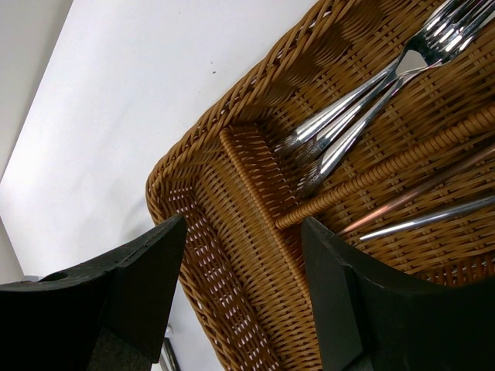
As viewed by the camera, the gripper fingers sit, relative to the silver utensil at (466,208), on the left.
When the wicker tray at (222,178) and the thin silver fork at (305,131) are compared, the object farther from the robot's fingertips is the wicker tray.
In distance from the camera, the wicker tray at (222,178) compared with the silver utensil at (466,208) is farther.
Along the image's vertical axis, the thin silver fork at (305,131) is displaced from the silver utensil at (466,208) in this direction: up.
